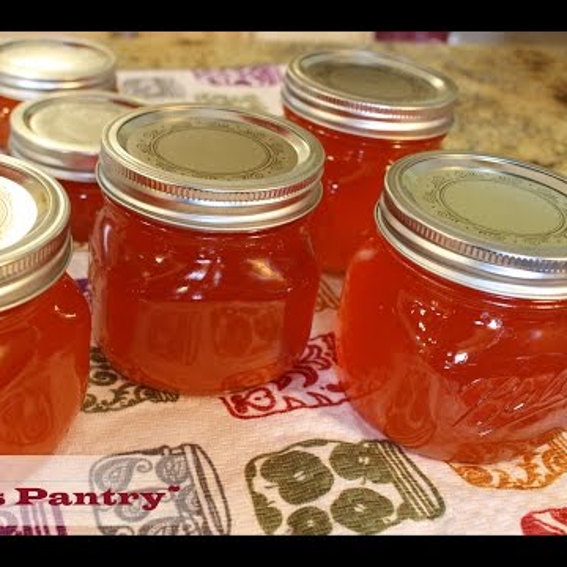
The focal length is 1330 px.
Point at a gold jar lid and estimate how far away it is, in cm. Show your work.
Position in the image: (211, 167)
Endpoints: (100, 156), (320, 177)
Apparent size = √((320 − 100)² + (177 − 156)²) = 221 px
Real size ≈ 8.9 cm
Depth = focal length × real size ÷ apparent size = 1330 × 8.9 ÷ 221 = 53.6 cm
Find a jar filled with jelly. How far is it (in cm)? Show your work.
Position in the image: (203, 246)
Endpoints: (197, 391), (213, 107)
Apparent size = √((213 − 197)² + (391 − 107)²) = 284 px
Real size ≈ 11.3 cm
Depth = focal length × real size ÷ apparent size = 1330 × 11.3 ÷ 284 = 52.9 cm
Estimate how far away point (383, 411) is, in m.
0.52
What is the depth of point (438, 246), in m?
0.50
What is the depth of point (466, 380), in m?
0.50
